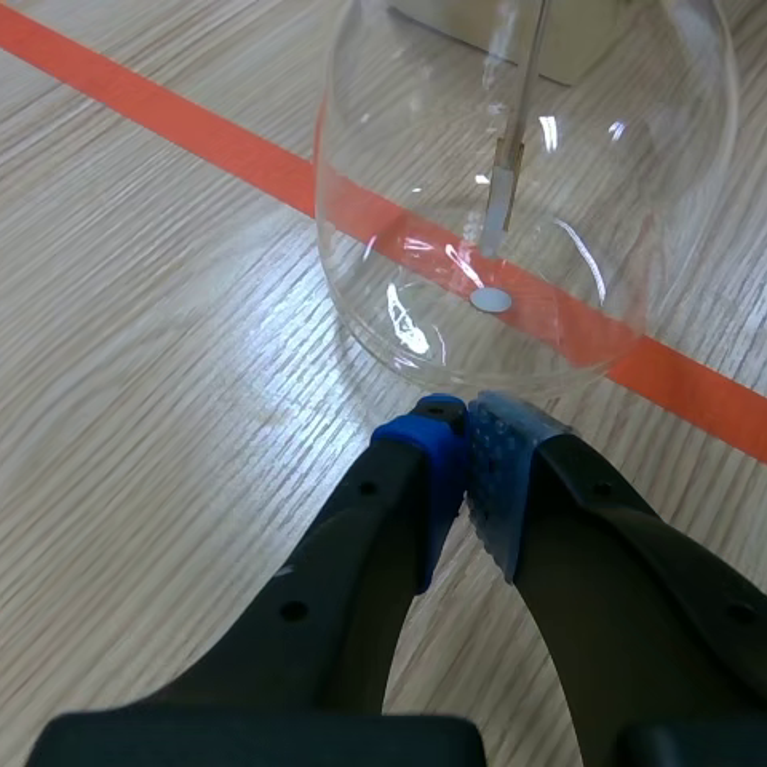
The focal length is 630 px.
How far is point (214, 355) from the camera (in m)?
0.177
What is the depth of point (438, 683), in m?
0.138
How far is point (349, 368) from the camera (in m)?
0.176
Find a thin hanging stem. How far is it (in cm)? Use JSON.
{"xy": [507, 158], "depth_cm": 21.8}
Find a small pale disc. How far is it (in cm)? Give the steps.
Pixel: (494, 299)
Endpoints: (470, 296), (511, 304)
Apparent span = sqrt((511 - 470)**2 + (304 - 296)**2) = 42 px
Actual span ~ 1.2 cm
Distance from the camera = focal length * actual span / apparent span = 630 * 1.2 / 42 = 18.0 cm
